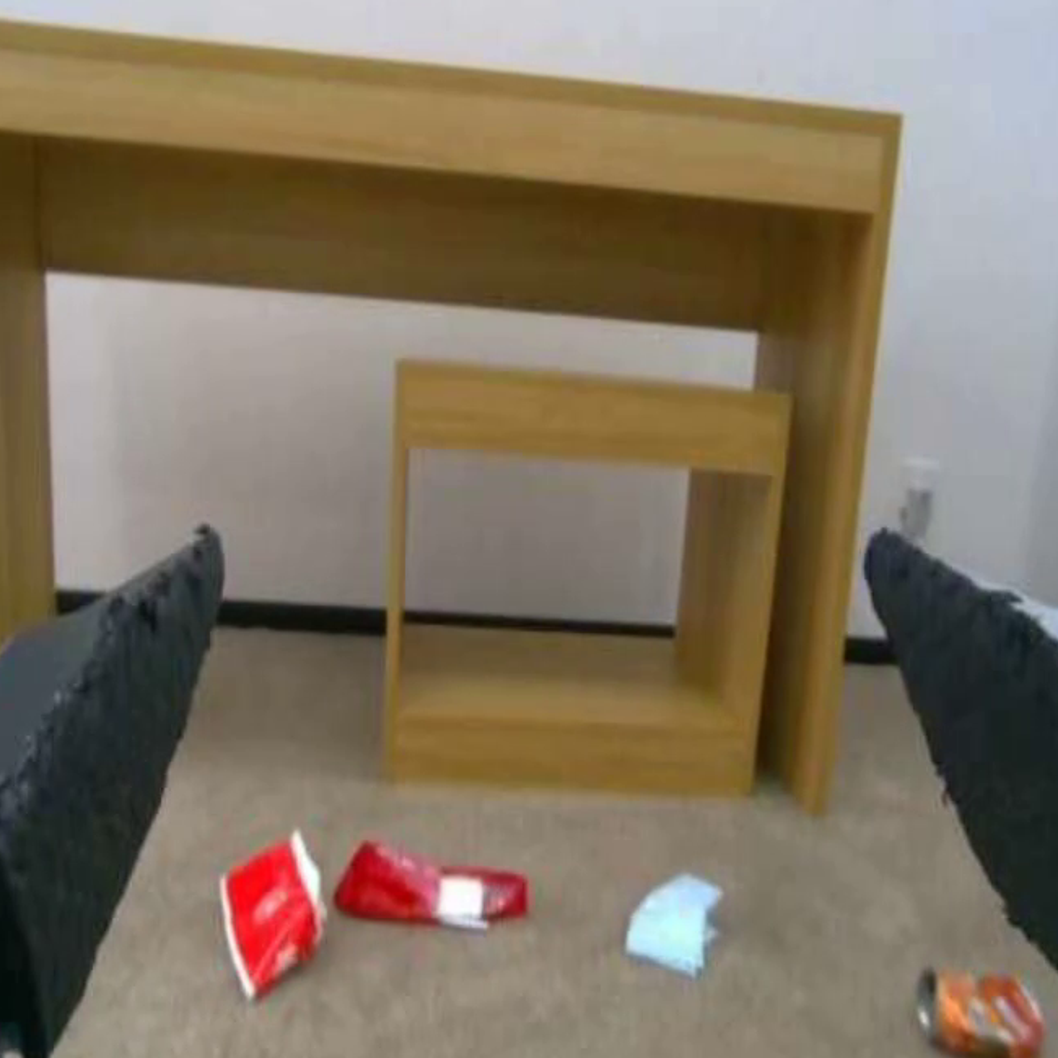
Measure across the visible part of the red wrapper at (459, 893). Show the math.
True size ≈ 21.0 cm
Opposite edges: (344, 875), (526, 905)
Size in the image = √((526 − 344)² + (905 − 875)²) = 184 px
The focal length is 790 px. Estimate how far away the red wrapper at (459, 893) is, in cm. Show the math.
Distance from the camera = focal length × true size / size in the image = 790 × 21.0 / 184 = 90.2 cm
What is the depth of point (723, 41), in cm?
159.9
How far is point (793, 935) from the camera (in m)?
0.927
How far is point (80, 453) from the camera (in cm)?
165.8
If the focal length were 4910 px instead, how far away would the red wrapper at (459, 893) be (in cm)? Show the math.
Distance from the camera = focal length × true size / size in the image = 4910 × 21.0 / 184 = 560.4 cm
